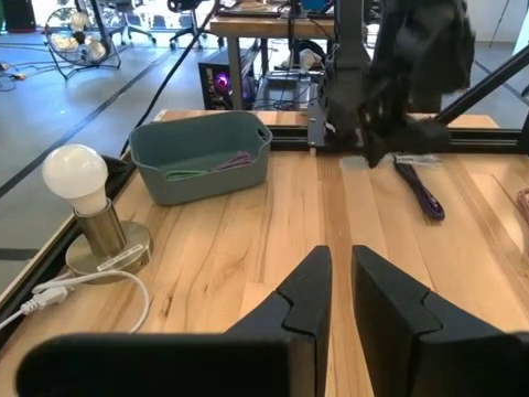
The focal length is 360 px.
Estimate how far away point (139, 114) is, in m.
2.94
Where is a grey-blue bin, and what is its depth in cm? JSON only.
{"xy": [189, 143], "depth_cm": 62.0}
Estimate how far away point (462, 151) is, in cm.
68.7
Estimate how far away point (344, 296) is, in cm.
41.3
